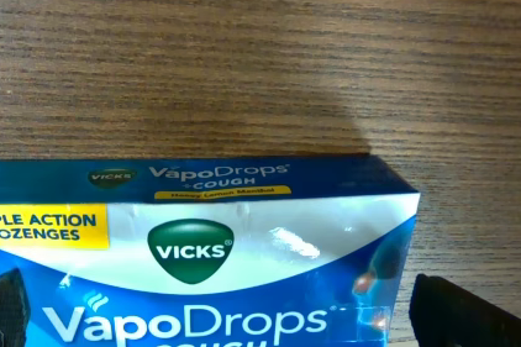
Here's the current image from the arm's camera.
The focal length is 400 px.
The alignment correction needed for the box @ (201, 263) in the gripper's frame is 0.3 inches left and 0.3 inches up.
